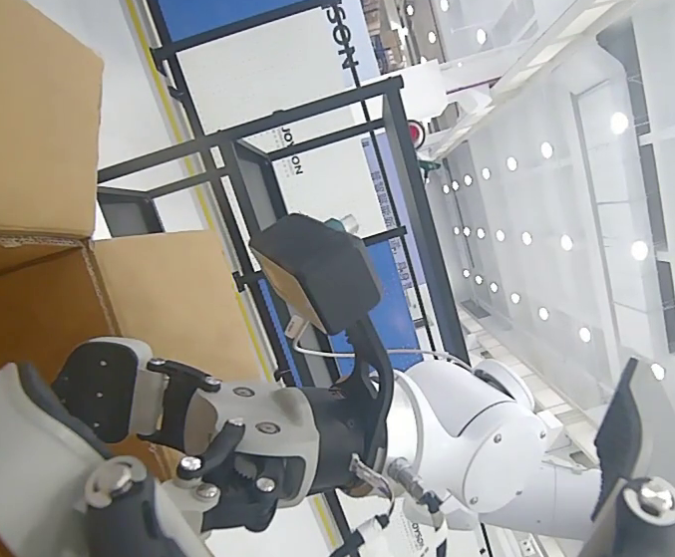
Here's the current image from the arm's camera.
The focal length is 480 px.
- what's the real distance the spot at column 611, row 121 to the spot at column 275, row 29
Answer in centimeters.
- Looks like 391 centimeters.
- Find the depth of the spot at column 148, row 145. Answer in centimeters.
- Depth: 246 centimeters.
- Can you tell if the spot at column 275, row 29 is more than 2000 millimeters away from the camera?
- yes
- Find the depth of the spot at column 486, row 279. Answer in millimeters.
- Estimated at 6626 millimeters.
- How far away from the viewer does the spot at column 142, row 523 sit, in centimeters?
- I'd estimate 7 centimeters.
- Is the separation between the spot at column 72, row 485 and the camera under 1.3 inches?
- no
